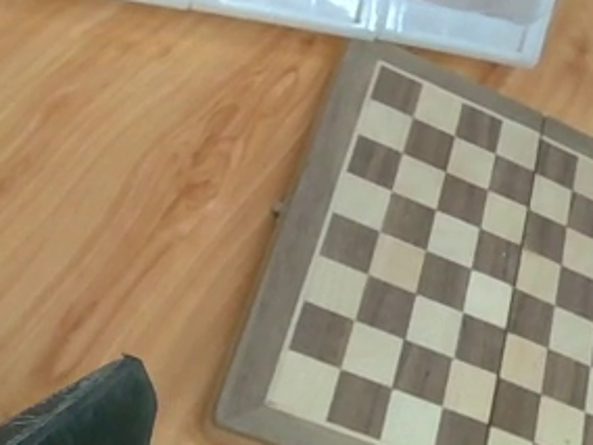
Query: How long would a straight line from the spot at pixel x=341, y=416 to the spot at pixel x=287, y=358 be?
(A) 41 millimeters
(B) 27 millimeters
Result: A
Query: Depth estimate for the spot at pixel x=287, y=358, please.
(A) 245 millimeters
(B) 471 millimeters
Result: B
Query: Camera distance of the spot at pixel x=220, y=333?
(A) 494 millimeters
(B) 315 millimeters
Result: A
